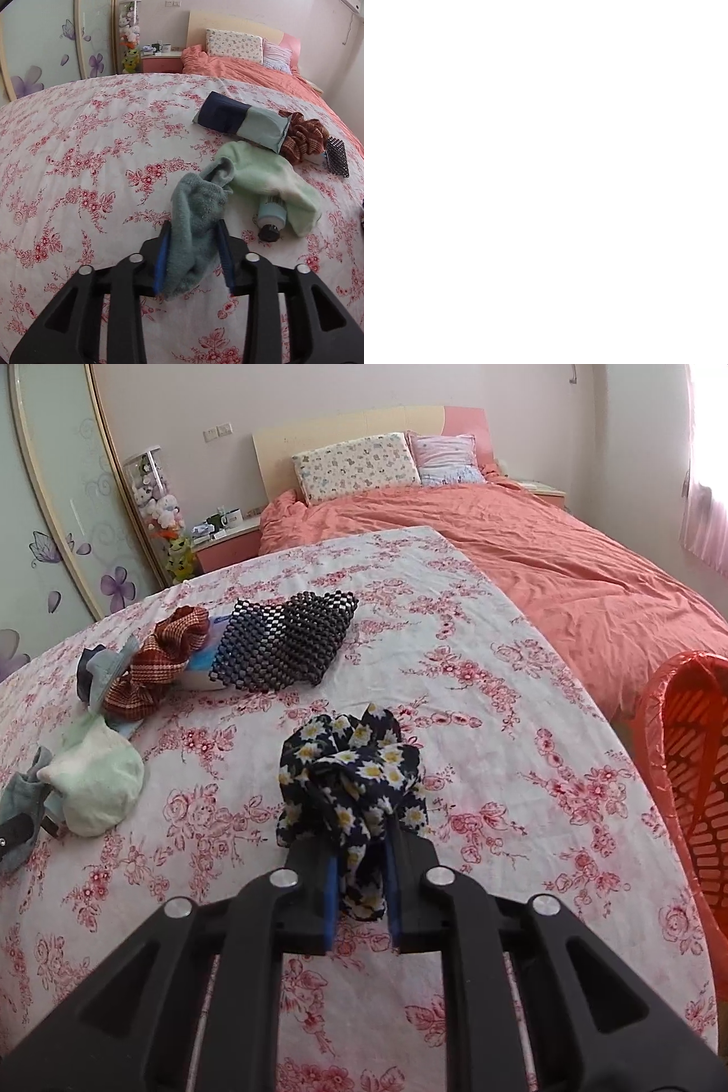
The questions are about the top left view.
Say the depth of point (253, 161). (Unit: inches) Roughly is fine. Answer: Approximately 6 in.
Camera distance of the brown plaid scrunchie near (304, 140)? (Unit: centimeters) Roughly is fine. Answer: Approximately 16 cm.
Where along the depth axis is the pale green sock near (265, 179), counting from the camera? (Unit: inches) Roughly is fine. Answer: Approximately 5 in.
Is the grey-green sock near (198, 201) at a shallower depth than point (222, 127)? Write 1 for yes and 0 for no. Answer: 1
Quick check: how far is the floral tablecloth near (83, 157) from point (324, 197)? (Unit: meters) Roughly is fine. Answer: Approximately 0.29 m.
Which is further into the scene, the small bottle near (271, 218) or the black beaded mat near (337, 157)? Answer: The black beaded mat.
